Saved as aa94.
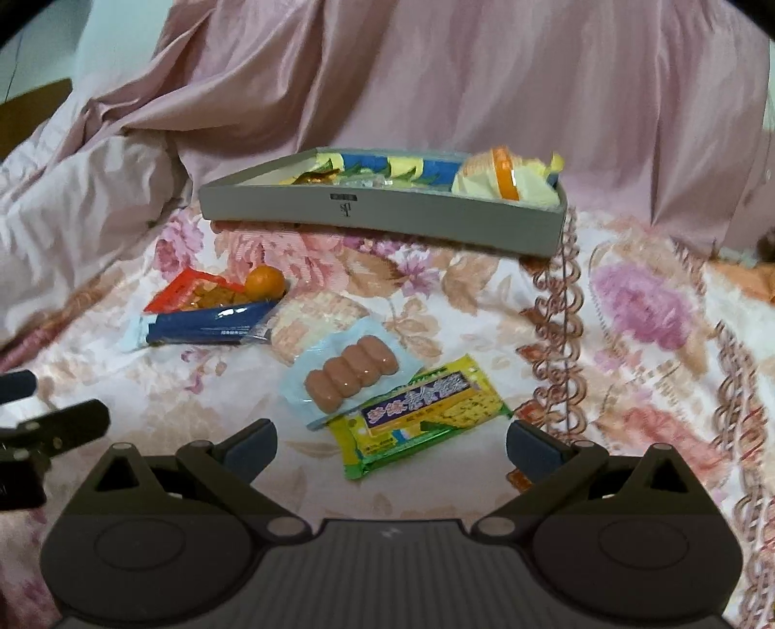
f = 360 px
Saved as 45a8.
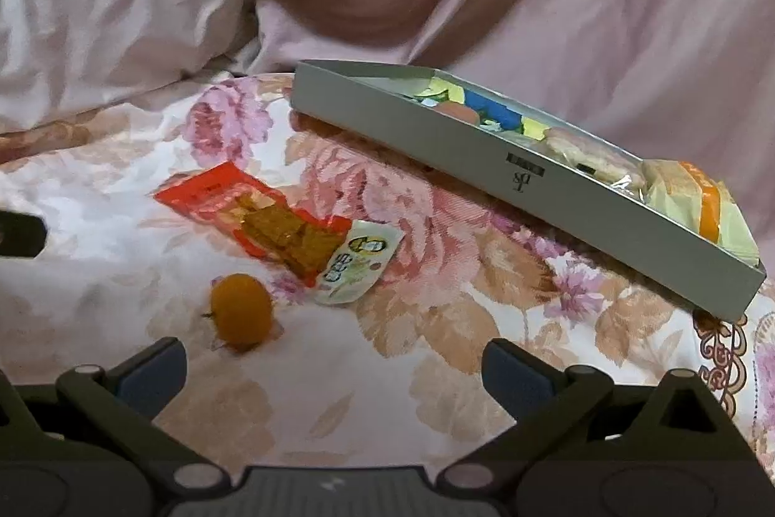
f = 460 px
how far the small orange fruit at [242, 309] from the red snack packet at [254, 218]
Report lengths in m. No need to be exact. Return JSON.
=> {"result_m": 0.10}
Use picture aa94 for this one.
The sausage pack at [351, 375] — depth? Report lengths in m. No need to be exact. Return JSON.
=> {"result_m": 0.24}
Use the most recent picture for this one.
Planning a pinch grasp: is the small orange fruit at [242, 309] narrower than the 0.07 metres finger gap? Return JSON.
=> {"result": true}
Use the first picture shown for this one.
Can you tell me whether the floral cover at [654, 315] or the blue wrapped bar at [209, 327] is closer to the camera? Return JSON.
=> {"result": "floral cover"}
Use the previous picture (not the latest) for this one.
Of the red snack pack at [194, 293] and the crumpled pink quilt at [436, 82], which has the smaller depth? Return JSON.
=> {"result": "red snack pack"}
